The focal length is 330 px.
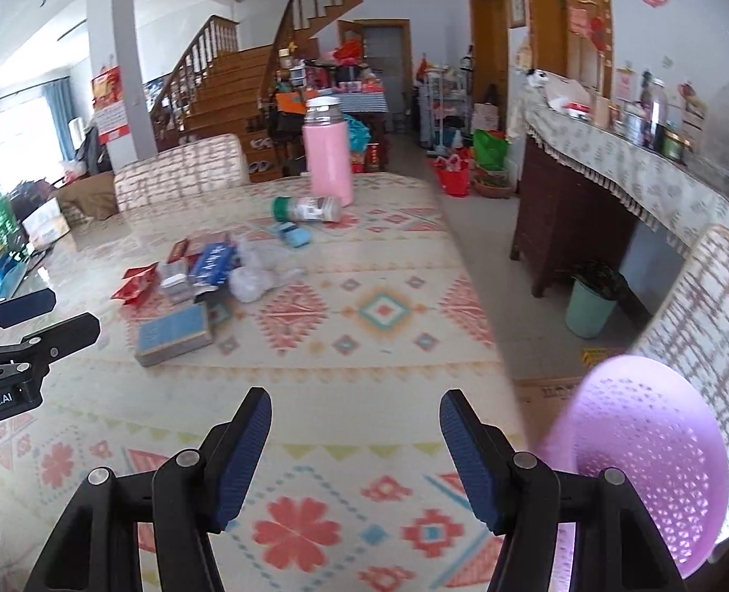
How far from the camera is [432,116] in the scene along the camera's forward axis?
3.38m

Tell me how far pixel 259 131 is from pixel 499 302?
109.36 inches

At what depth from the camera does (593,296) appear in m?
1.11

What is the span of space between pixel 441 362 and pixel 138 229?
2.162 feet

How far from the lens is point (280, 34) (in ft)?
8.85

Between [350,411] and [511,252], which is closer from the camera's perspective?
[350,411]

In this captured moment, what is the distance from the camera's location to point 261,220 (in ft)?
1.71

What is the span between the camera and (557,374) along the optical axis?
111.3 cm

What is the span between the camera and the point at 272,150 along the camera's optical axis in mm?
2775

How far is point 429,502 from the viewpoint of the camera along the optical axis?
176 mm

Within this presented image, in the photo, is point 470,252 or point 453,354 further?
point 470,252

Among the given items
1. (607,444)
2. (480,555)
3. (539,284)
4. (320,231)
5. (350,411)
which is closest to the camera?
(480,555)

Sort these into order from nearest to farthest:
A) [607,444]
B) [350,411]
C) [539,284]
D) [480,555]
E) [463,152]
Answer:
1. [480,555]
2. [350,411]
3. [607,444]
4. [539,284]
5. [463,152]

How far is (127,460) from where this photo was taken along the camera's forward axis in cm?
19.2

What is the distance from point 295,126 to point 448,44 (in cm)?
305.3

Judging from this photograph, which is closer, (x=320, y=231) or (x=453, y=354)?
(x=453, y=354)

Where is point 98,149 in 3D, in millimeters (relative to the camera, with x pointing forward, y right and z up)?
(2059, -2453, 1409)

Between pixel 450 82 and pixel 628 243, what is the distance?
287.9 centimetres

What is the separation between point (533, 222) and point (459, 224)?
27.43 inches

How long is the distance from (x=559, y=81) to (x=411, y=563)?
1779mm

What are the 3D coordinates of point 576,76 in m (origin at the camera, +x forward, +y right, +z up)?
(1.743, 1.684, 1.753)

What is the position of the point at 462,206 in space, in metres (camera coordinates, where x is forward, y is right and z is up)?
(2.347, 0.745, 0.684)

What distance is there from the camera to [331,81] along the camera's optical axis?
268.6 centimetres
